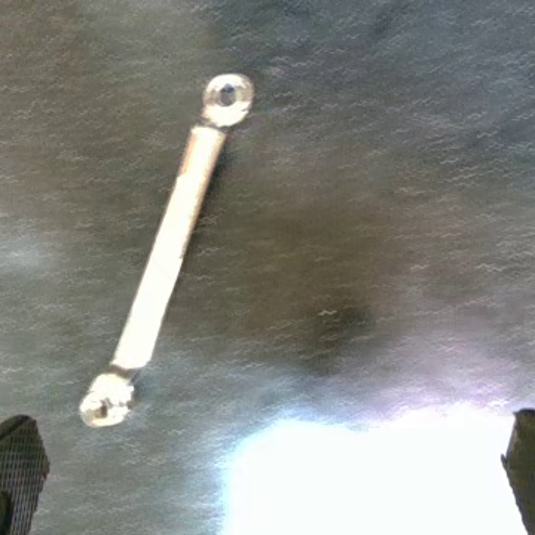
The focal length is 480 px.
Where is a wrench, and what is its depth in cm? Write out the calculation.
Pixel: (229, 91)
Opposite edges: (97, 425), (237, 74)
Size in pixels = sqrt((237 - 97)**2 + (425 - 74)**2) = 378 px
True size ~ 20.6 cm
Depth = focal length * true size / size in pixels = 480 * 20.6 / 378 = 26.2 cm
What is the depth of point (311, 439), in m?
0.238
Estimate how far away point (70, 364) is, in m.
0.265
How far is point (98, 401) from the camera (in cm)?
25.0
